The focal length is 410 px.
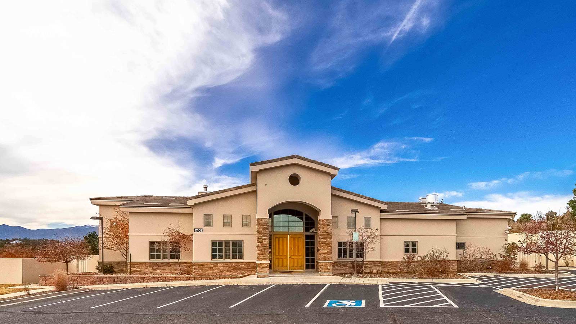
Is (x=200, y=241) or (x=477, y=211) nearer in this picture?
(x=200, y=241)

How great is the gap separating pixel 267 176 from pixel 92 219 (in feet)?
33.3

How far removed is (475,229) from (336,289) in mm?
14519

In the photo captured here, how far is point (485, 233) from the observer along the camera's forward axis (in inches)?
1094

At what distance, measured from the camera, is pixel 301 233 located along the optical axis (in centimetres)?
2481

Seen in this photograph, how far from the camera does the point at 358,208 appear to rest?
82.7 ft

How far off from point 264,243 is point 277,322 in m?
11.6

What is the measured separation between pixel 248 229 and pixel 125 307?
10.4 metres

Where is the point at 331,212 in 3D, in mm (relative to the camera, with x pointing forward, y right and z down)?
(24047, 2513, 2955)

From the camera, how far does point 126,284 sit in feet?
68.8

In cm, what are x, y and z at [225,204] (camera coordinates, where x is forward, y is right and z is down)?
(2423, -366, 251)

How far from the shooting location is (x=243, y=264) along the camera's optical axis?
78.3 feet

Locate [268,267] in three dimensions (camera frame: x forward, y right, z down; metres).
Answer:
(23.27, -1.09, 5.97)

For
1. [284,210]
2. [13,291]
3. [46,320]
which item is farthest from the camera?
[284,210]

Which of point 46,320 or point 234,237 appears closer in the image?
point 46,320

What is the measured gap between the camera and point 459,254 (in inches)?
1065

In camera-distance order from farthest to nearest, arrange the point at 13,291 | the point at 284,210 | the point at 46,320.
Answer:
the point at 284,210 → the point at 13,291 → the point at 46,320

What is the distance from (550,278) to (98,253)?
2747cm

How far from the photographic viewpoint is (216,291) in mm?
18000

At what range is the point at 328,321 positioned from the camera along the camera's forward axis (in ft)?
38.2

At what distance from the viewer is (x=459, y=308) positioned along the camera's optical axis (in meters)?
13.3

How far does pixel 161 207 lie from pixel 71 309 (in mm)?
10029
